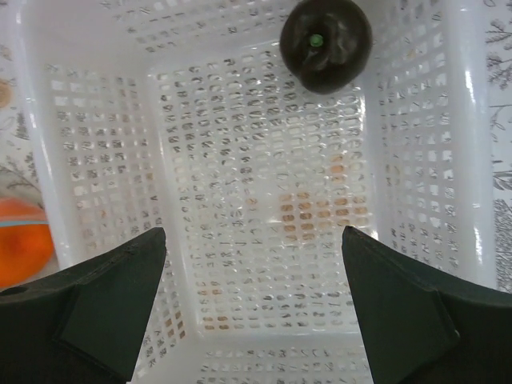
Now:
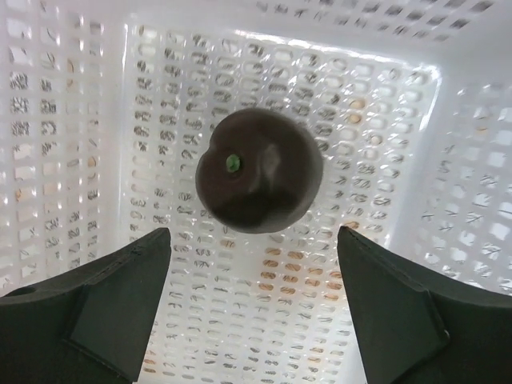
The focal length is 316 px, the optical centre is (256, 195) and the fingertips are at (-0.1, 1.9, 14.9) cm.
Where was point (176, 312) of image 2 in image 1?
[231, 269]
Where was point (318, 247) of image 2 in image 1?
[318, 184]
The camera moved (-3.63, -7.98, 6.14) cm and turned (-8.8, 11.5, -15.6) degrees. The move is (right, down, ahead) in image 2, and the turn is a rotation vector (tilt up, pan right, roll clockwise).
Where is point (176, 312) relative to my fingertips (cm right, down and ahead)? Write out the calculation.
Match in image 1: (231, 269)
Lens distortion: small
Corrected for the turn = (231, 269) rotated by (8.8, -11.5, 15.6) degrees = (154, 203)
Parallax in y = 203 - 312 = -109 px
Pixels from centre = 203 - 195 = 8 px
Depth = (focal length × move down - pixels from centre × move ahead) / parallax = (316 × (-7.98) - 8 × 6.14) / (-109) = (-2521.68 - 49.12) / (-109) = -2570.8 / (-109) = 23.6 cm
Right of the camera = (x - centre x) × depth / focal length = (176 - 256) × 23.6 / 316 = -6.0 cm
Down from the camera = (y - centre y) × depth / focal length = (312 - 195) × 23.6 / 316 = 8.7 cm
Offset = (right, down, depth) - fingertips = (-6.0, 8.7, 23.6) - (-0.1, 1.9, 14.9) = (-5.9, 6.8, 8.7) cm
Between the fingers? no
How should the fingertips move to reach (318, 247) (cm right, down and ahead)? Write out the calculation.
Match in image 1: (318, 184)
Lens distortion: small
Corrected for the turn = (318, 184) rotated by (8.8, -11.5, 15.6) degrees = (262, 144)
Parallax in y = 144 - 247 = -103 px
Pixels from centre = 144 - 195 = -51 px
Depth = (focal length × move down - pixels from centre × move ahead) / parallax = (316 × (-7.98) - (-51) × 6.14) / (-103) = (-2521.68 - (-313.14)) / (-103) = -2208.54 / (-103) = 21.4 cm
Right of the camera = (x - centre x) × depth / focal length = (318 - 256) × 21.4 / 316 = 4.2 cm
Down from the camera = (y - centre y) × depth / focal length = (247 - 195) × 21.4 / 316 = 3.5 cm
Offset = (right, down, depth) - fingertips = (4.2, 3.5, 21.4) - (-0.1, 1.9, 14.9) = (4.3, 1.6, 6.5) cm
Between the fingers? no
